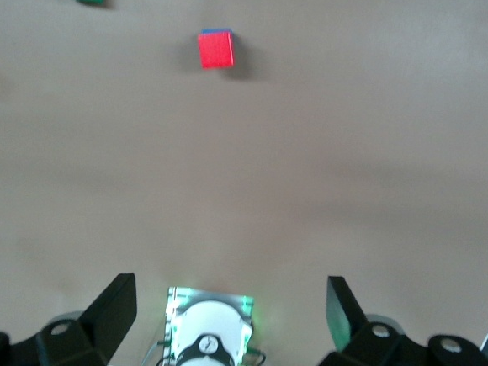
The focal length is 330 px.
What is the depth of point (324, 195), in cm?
66.5
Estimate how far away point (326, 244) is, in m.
0.701
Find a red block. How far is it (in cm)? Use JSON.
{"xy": [216, 49], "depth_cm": 51.0}
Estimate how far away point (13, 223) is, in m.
0.682
